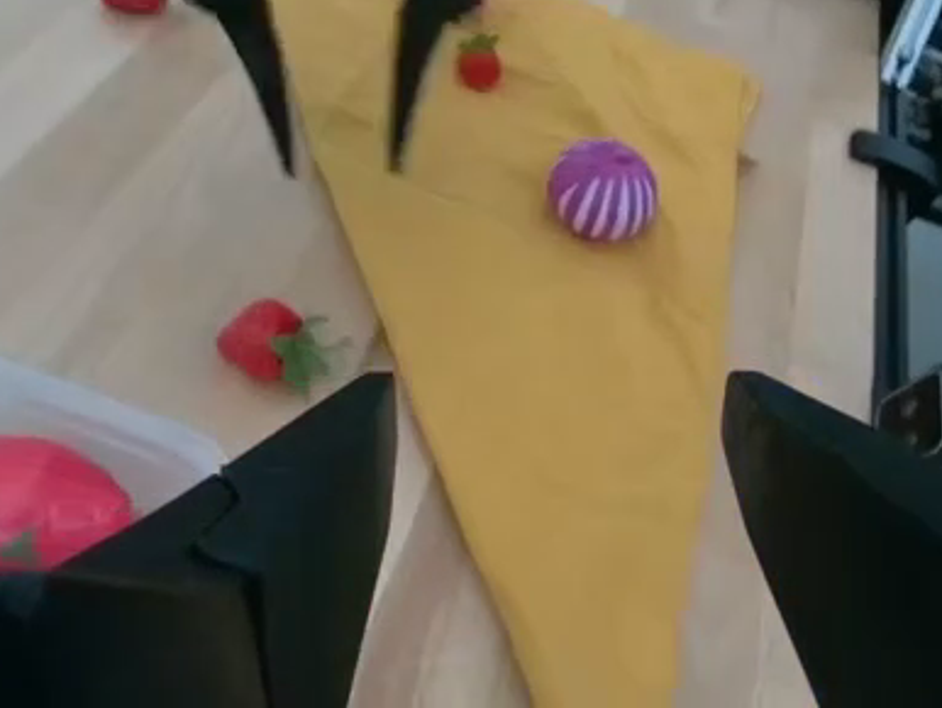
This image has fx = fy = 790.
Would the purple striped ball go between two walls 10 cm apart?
yes
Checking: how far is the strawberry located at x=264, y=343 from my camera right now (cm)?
30.7
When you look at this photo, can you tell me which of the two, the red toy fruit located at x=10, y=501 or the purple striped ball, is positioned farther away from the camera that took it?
purple striped ball
